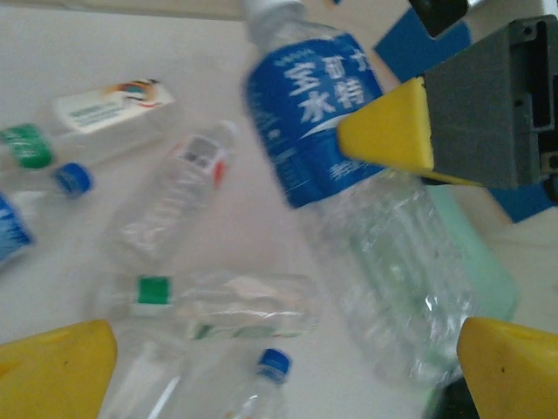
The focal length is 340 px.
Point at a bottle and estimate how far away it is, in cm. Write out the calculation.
Position in the image: (218, 303)
Endpoints: (94, 307), (317, 301)
Apparent size = sqrt((317 - 94)**2 + (307 - 301)**2) = 223 px
Real size ~ 20.4 cm
Depth = focal length * real size / apparent size = 340 * 20.4 / 223 = 31.1 cm
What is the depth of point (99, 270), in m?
0.315
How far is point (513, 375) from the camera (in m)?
0.072
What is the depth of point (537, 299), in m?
0.631
